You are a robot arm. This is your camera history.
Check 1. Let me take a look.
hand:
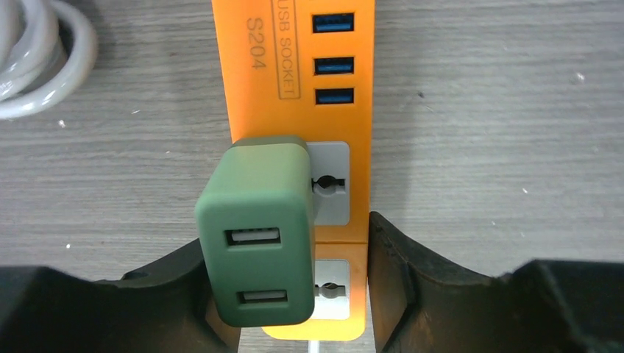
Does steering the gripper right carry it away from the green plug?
yep
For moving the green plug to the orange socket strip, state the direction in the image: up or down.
up
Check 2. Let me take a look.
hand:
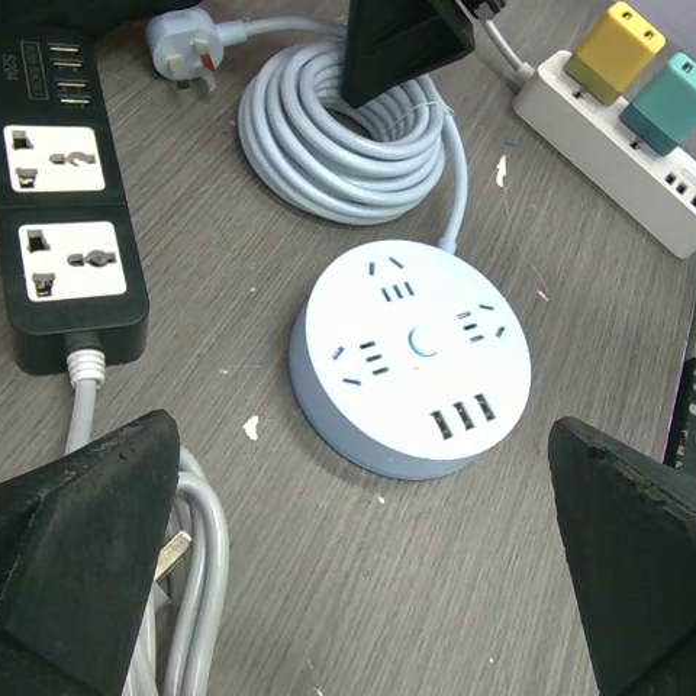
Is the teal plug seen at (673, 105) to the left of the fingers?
nope
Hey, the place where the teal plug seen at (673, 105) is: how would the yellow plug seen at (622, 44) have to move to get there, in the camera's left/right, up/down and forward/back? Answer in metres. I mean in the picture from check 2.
right by 0.032 meters; down by 0.036 meters; forward by 0.002 meters
